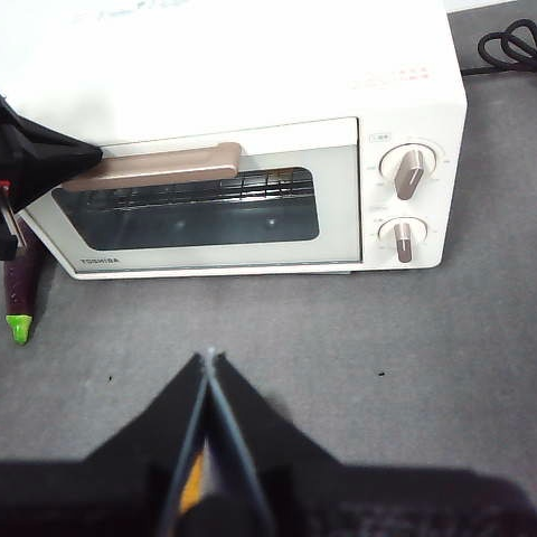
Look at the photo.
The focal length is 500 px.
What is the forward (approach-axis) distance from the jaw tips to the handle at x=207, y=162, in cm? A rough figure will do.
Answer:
23 centimetres.
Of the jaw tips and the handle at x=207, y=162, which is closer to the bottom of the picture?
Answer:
The jaw tips.
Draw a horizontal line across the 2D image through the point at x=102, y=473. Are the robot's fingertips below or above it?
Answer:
Above.
